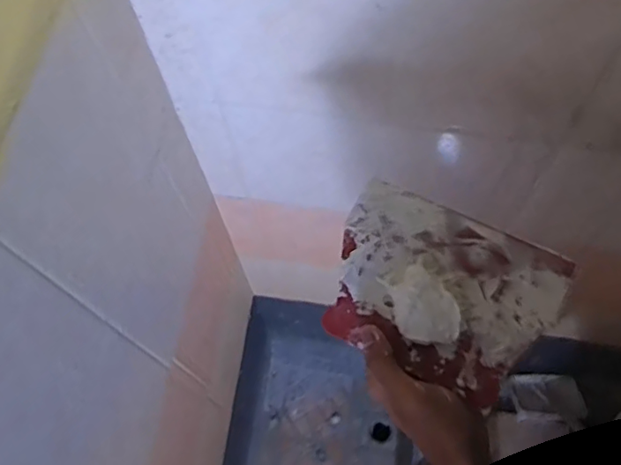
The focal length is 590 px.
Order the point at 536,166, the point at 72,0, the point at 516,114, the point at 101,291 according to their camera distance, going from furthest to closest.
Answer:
the point at 536,166 → the point at 516,114 → the point at 101,291 → the point at 72,0

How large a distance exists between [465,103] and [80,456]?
543 millimetres

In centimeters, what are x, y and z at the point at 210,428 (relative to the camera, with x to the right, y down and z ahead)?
(-19.6, 38.4, 115.8)

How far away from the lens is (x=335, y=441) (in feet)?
5.89

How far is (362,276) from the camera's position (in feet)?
1.57

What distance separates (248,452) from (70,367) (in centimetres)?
123.6

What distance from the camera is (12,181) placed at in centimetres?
43.0

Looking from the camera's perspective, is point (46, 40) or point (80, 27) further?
point (80, 27)

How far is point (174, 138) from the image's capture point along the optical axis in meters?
0.75

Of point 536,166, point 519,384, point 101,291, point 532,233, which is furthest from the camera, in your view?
point 519,384

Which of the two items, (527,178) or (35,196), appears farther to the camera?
(527,178)

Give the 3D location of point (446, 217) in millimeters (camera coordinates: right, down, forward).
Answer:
(112, -13, 485)

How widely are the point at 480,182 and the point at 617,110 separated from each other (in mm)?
190

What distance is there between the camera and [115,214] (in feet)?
1.92

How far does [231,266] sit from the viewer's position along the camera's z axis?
3.834 feet

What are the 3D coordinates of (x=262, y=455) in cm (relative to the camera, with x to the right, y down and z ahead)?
(-14.2, 66.1, 174.8)

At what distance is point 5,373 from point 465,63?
1.646 feet

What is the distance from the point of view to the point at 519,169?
0.73m

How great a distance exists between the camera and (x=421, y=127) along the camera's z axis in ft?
2.30

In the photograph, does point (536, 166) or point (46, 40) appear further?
point (536, 166)

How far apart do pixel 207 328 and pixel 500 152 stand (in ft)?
1.92

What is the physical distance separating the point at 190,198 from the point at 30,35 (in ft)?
1.34

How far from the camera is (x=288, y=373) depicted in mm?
1884
